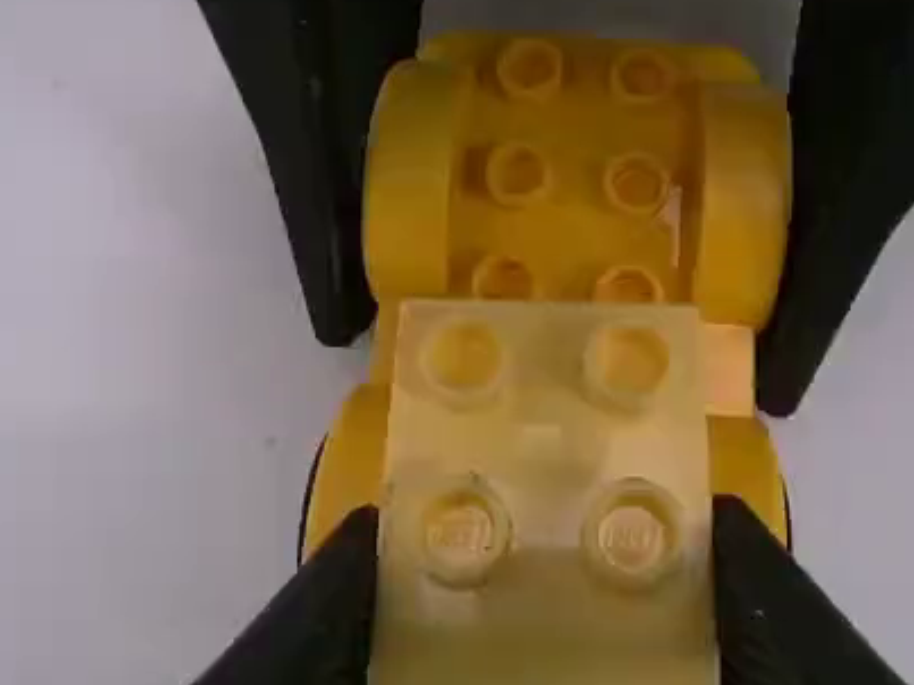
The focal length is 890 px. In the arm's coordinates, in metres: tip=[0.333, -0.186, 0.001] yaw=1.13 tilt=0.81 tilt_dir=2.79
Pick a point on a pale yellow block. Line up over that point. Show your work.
Pale yellow block: pixel (545, 654)
Going straight down, the gripper lands at: (547, 550)
Gap right in the picture: about 0.001 m
Gap up in the picture: about -0.009 m
Picture right, in the arm's axes = (cos(yaw), sin(yaw)) = (cos(1.13), sin(1.13)) = (0.427, 0.904)
Picture up, in the arm's axes = (-sin(yaw), cos(yaw)) = (-0.904, 0.427)
Move = gap right * picture right + gap up * picture up = 0.001 * (0.427, 0.904) + (-0.009) * (-0.904, 0.427) = (0.009, -0.003) m
Target = tip + move = (0.333, -0.186) + (0.009, -0.003) = (0.342, -0.189) m
Length of the move = sqrt(0.009^2 + (-0.003)^2) = 0.009 m
Lined up to begin with (within 0.02 m)? 0.009 < 0.02, so yes
